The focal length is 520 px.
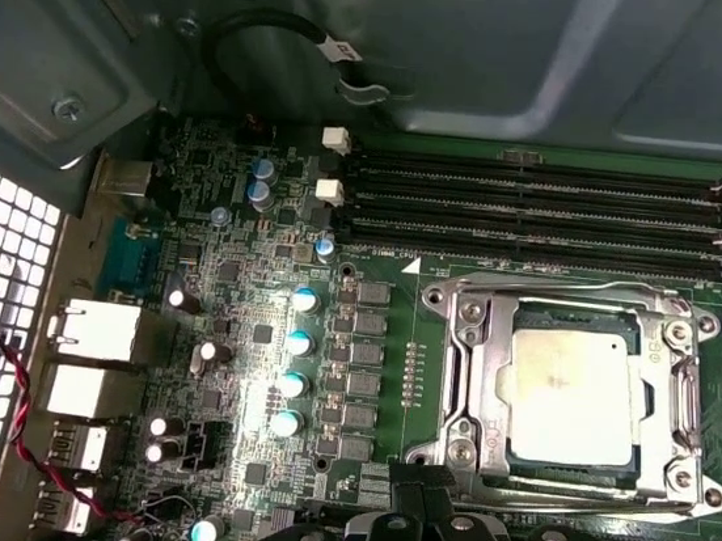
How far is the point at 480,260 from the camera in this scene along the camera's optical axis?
0.185 m

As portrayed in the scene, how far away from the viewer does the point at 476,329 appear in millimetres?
174

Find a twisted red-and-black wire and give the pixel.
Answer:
[25, 394]

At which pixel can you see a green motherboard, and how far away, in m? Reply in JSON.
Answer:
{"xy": [396, 339], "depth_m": 0.180}

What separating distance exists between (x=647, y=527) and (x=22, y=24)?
215 millimetres

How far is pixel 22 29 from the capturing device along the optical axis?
4.40 inches

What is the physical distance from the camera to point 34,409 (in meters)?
0.155

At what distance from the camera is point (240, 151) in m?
0.202

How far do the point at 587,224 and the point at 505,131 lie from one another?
0.046 meters

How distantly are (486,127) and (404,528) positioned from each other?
14.6 centimetres

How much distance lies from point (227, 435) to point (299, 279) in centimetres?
5.8

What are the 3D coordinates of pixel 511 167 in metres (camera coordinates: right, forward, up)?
(0.055, 0.188, 0.038)

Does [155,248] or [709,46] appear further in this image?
[155,248]

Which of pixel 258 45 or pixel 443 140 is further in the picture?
pixel 443 140

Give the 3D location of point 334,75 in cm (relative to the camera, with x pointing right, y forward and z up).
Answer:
(-0.9, 17.4, 6.6)

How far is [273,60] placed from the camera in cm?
16.8

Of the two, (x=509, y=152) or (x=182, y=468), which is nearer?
(x=182, y=468)

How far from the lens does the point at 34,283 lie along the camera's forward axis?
0.496 ft

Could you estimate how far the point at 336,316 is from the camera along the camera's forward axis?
183 mm
